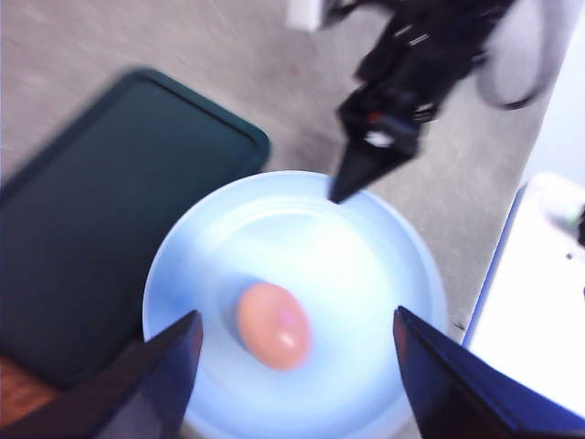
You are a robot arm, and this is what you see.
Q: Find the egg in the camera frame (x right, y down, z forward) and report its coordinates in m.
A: (-0.020, 0.069, 0.270)
